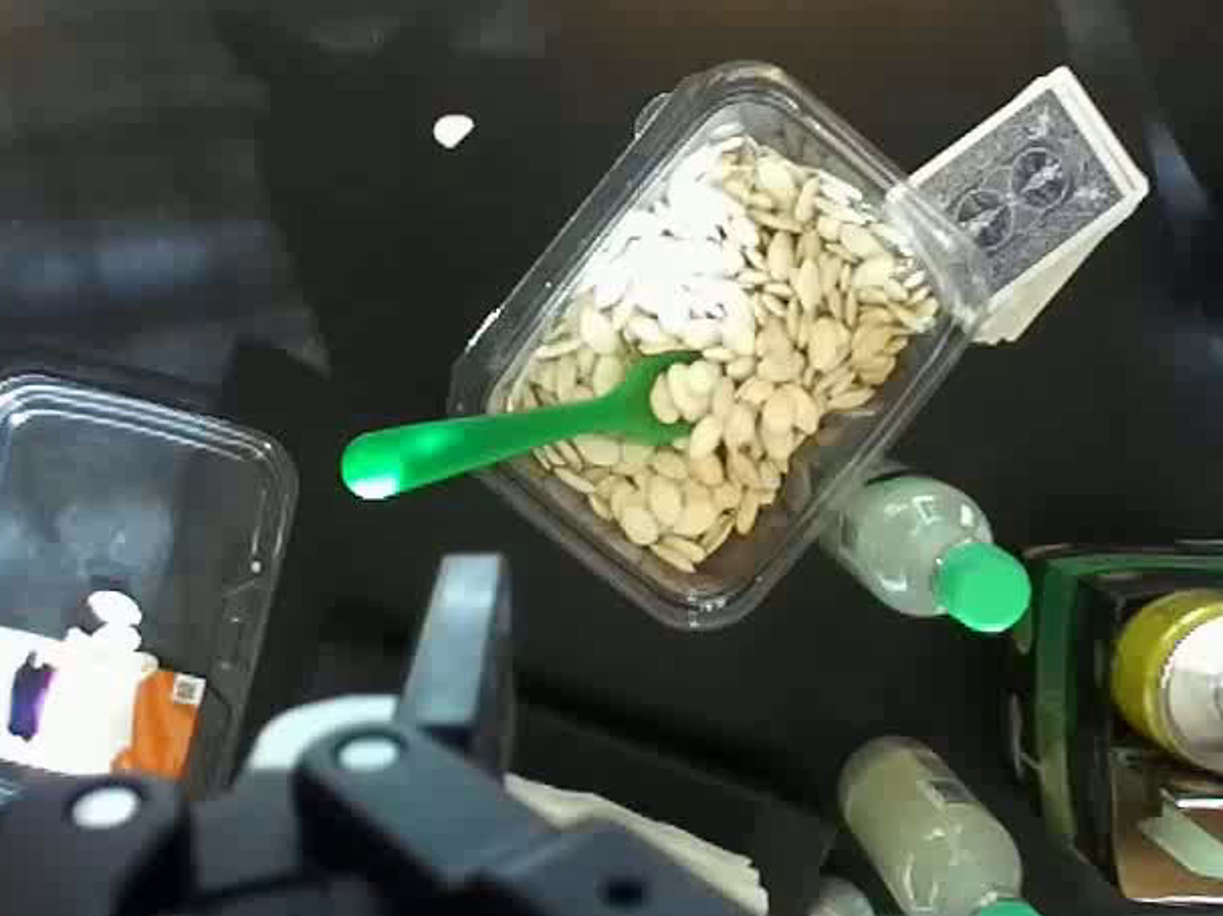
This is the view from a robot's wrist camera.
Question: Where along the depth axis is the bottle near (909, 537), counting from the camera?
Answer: 21.9 inches

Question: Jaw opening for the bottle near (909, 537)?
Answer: 1.9 inches

